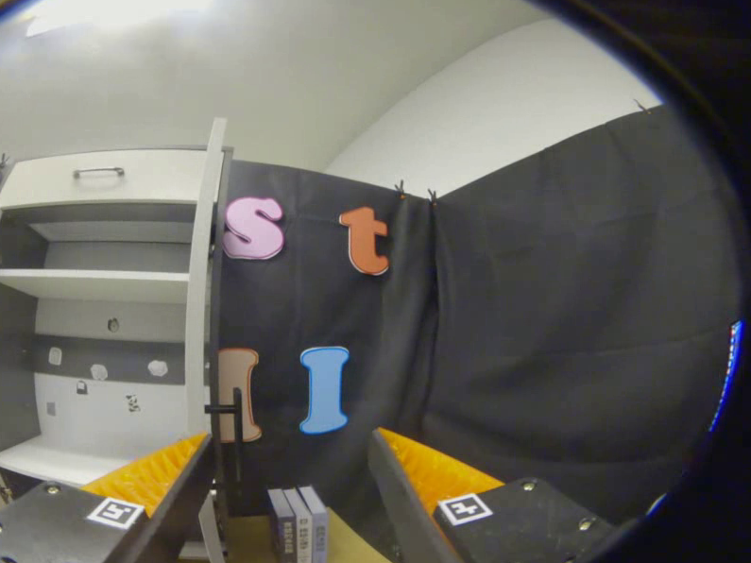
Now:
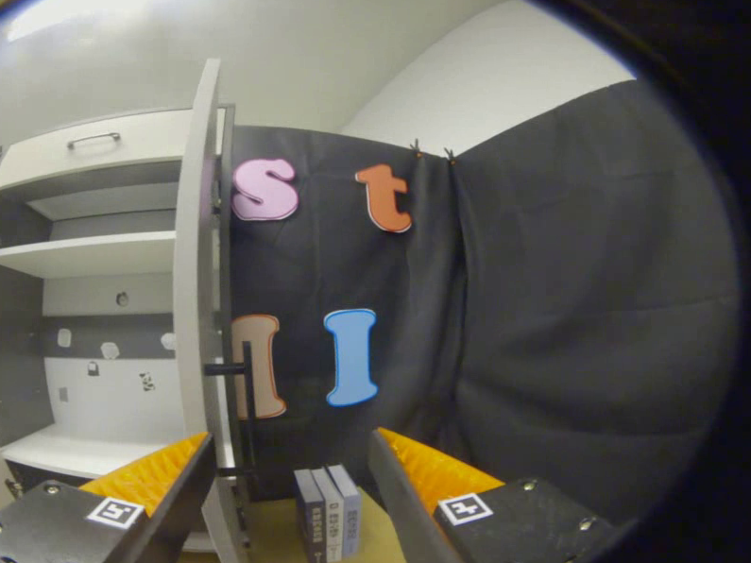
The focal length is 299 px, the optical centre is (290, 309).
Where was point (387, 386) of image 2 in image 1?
[357, 418]
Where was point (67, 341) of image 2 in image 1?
[58, 359]
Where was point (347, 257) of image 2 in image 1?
[325, 297]
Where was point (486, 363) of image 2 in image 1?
[451, 397]
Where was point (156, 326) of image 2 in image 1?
[144, 352]
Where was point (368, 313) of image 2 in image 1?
[342, 350]
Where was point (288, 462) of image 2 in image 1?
[262, 482]
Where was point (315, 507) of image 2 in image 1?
[286, 522]
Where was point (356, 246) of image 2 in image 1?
[335, 286]
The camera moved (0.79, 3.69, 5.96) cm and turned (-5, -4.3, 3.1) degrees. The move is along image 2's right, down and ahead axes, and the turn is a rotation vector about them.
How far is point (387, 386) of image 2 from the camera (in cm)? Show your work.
In image 1: (357, 418)
Lens distortion: too large to triangulate
Estimated depth ≈ 78.2 cm
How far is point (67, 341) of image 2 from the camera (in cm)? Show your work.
In image 1: (58, 359)
Lens distortion: too large to triangulate
Estimated depth ≈ 60.6 cm
